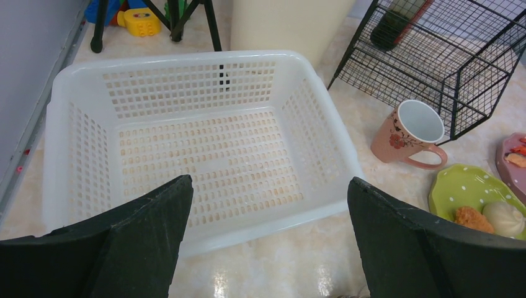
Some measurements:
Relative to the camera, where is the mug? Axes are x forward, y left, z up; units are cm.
(40.3, -21.0, 2.4)
